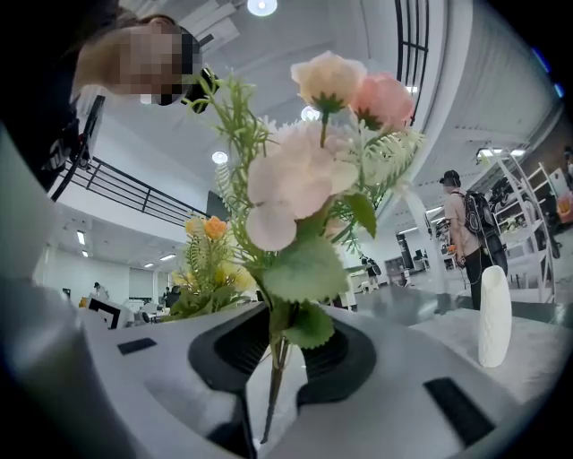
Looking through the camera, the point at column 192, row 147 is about 3.75 meters away.
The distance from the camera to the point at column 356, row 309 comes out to 2.85 meters.
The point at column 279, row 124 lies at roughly 4.01 meters from the camera.
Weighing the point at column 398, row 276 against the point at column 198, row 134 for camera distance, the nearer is the point at column 198, row 134.
